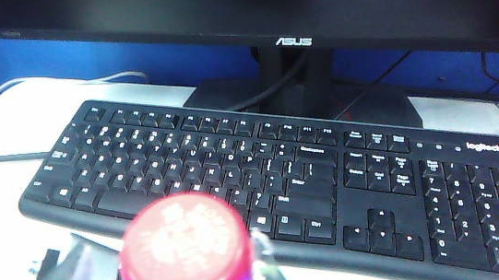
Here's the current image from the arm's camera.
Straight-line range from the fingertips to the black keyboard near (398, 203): 311 millimetres.
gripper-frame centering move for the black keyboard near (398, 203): Right by 162 millimetres, down by 187 millimetres.
